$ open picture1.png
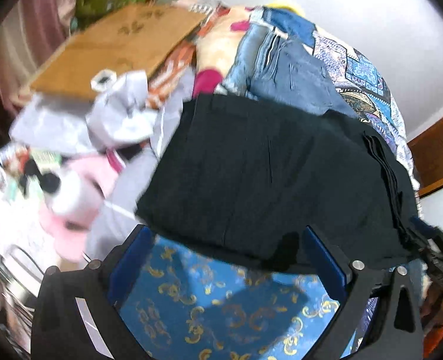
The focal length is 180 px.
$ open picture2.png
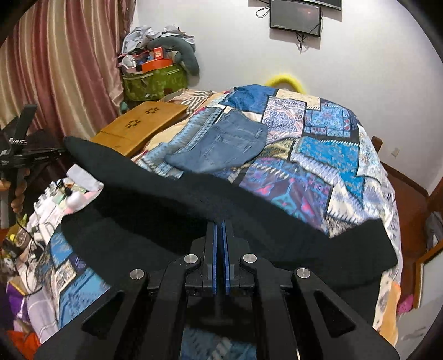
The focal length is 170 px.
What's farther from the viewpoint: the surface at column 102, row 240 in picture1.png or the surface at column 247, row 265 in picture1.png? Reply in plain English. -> Comparing the surface at column 247, row 265 in picture1.png and the surface at column 102, row 240 in picture1.png, the more distant object is the surface at column 102, row 240 in picture1.png.
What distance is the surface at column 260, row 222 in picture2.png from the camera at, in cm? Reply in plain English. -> Looking through the camera, the surface at column 260, row 222 in picture2.png is about 24.0 cm away.
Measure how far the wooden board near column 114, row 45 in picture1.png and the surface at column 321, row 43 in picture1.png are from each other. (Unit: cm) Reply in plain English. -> The surface at column 321, row 43 in picture1.png lies at a distance from the wooden board near column 114, row 45 in picture1.png of about 69.1 cm.
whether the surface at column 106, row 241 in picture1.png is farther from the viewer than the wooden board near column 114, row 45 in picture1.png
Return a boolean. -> false
